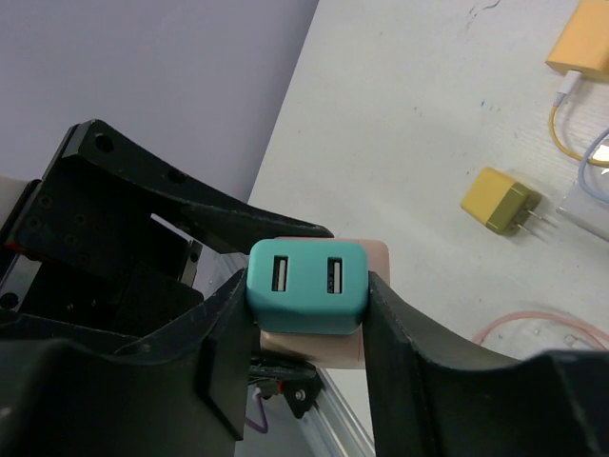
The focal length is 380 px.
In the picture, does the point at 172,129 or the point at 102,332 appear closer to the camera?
the point at 102,332

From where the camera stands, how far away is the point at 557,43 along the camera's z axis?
0.27 metres

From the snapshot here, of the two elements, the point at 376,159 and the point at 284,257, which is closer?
the point at 284,257

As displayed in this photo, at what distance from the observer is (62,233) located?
15.5 centimetres

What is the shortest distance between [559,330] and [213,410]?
27.7 centimetres

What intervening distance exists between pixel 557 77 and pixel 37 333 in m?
0.36

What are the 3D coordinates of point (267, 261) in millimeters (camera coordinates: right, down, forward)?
(-15, 9, 126)

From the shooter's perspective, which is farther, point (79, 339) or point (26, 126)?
point (26, 126)

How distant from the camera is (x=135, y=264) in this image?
181 mm

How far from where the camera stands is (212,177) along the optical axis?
2.234 feet

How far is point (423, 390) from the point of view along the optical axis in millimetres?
65

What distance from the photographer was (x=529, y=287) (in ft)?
0.95

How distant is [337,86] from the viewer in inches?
20.11

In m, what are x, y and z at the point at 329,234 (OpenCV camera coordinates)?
(0.009, 0.000, 0.189)

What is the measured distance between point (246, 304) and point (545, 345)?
255 millimetres

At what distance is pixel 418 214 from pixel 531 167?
113 millimetres

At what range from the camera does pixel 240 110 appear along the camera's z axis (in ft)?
2.11

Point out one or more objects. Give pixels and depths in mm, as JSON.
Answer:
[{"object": "socket", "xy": [319, 347], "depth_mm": 157}, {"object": "plug", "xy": [307, 284], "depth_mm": 122}]
